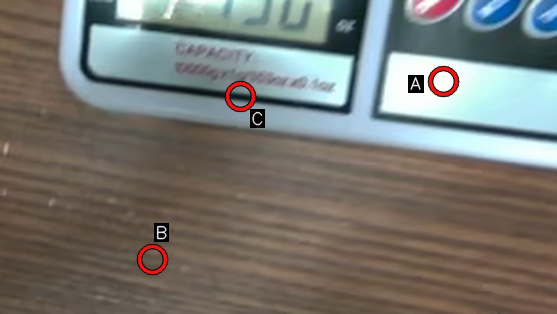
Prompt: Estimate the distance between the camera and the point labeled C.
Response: 15.5 cm

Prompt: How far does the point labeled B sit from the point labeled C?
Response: 5.2 cm

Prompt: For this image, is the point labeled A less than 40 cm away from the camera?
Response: Yes

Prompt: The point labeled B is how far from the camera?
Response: 17.0 cm

